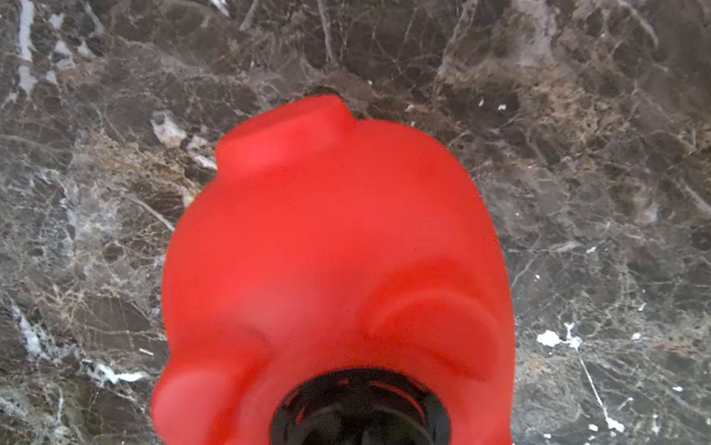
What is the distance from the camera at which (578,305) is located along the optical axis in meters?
0.180

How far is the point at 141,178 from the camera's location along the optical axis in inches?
7.22

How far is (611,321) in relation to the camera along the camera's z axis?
0.592 feet

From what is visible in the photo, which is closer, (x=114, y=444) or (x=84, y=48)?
(x=84, y=48)

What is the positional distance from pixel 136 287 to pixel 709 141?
273 mm

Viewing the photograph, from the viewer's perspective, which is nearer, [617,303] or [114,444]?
[617,303]

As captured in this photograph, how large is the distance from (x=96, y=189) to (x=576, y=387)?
0.824 ft

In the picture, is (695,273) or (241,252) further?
(695,273)

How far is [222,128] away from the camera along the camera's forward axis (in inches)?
6.98

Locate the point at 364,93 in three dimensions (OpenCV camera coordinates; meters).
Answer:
(0.004, -0.053, 0.170)

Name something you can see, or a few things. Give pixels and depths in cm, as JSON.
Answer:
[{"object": "black plug", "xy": [436, 421], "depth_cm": 8.9}, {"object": "red pig", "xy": [336, 267], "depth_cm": 8.2}]

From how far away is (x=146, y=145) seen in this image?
0.181 meters

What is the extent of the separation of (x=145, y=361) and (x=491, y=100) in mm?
209

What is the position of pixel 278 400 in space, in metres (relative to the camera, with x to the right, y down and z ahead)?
(-0.018, 0.038, 0.088)

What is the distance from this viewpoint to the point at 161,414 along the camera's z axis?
8.2cm

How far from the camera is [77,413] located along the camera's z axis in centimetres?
20.9

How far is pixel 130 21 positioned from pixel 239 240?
142mm

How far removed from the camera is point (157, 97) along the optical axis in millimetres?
177
